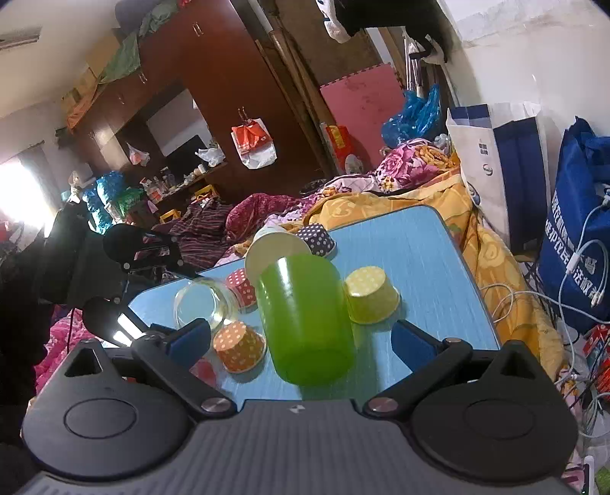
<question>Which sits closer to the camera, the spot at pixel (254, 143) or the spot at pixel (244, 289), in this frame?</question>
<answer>Closer: the spot at pixel (244, 289)</answer>
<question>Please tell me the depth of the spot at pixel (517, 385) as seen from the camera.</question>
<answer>Maybe 5.3 cm.</answer>
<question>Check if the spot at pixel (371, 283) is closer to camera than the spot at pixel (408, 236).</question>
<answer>Yes.</answer>
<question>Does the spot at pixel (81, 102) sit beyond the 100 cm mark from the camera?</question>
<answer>Yes.</answer>
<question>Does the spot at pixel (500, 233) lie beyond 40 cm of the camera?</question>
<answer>Yes.</answer>
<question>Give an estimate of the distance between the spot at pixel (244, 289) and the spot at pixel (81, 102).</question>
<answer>Close to 394.8 cm.</answer>
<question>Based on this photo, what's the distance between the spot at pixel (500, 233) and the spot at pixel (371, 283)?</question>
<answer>roughly 58.0 cm</answer>
